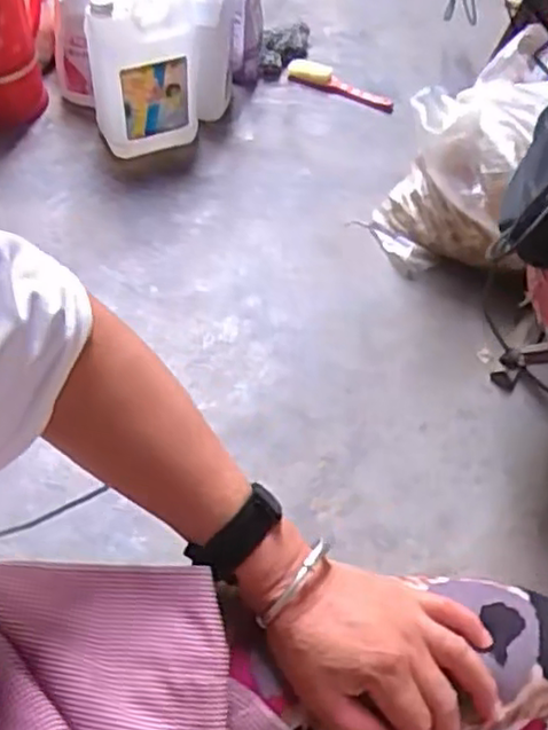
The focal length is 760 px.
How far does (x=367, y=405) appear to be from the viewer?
109.6 centimetres

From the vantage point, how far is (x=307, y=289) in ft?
4.04

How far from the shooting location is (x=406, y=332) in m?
1.18

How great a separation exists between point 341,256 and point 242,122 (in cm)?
39.5

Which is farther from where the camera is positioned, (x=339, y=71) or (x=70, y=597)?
(x=339, y=71)

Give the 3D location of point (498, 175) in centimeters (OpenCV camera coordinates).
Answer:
(33.1, -27.9, 116.0)

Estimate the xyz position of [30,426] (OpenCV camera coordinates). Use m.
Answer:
(-0.127, 0.032, 0.387)

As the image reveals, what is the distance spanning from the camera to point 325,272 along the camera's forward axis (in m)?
1.26

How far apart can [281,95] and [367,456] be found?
0.89 m

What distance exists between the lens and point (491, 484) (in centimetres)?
100.3

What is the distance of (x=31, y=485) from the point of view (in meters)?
0.98

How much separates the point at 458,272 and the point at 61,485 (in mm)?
700

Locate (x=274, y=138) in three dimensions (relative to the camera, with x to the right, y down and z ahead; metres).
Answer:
(0.000, -0.448, 1.522)

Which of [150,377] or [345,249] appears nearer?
[150,377]

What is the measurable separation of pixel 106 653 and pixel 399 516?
68.0 centimetres

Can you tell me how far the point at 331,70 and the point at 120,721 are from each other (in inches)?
59.11

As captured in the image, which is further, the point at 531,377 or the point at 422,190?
the point at 422,190

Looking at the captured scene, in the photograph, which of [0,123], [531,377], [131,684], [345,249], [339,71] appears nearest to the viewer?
[131,684]

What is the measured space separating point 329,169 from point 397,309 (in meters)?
0.40

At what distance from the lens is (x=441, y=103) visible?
1.19m

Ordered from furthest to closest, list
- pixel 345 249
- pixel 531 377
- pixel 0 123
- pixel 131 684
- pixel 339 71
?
pixel 339 71, pixel 0 123, pixel 345 249, pixel 531 377, pixel 131 684

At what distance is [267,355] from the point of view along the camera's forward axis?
1.14 metres

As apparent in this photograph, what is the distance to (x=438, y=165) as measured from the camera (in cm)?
125.3
